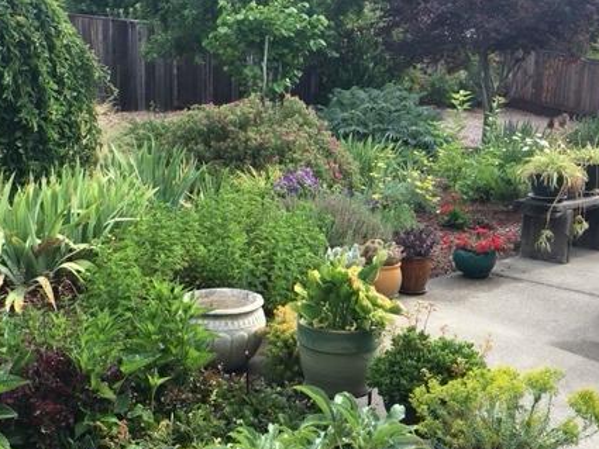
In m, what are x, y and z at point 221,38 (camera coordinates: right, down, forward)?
(-1.19, -2.85, 12.39)

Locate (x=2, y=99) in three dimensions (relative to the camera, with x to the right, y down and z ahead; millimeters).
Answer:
(-2295, -967, 6220)

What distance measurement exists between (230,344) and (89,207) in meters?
1.64

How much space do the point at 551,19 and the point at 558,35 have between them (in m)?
0.38

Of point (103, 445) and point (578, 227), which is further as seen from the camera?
point (578, 227)

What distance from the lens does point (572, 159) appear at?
7910 mm

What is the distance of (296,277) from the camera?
5130 mm

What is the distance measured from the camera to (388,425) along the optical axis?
114 inches

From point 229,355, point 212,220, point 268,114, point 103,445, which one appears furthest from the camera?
point 268,114

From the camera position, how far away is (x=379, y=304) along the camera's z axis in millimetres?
3985

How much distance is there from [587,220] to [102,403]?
20.3ft

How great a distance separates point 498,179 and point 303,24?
437cm

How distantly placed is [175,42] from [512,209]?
768cm

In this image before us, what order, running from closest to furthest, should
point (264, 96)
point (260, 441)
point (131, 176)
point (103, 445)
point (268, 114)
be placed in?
point (260, 441), point (103, 445), point (131, 176), point (268, 114), point (264, 96)

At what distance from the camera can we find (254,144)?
8037mm

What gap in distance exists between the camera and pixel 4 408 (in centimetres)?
318

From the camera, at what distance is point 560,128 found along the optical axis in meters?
11.7

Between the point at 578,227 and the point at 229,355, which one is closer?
the point at 229,355

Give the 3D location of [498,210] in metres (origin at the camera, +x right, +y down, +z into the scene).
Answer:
(2.37, -0.17, 9.59)

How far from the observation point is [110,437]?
3.44 m

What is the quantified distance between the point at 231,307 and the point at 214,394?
35.7 inches

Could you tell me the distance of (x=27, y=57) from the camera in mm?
6276

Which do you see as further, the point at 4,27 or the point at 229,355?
the point at 4,27
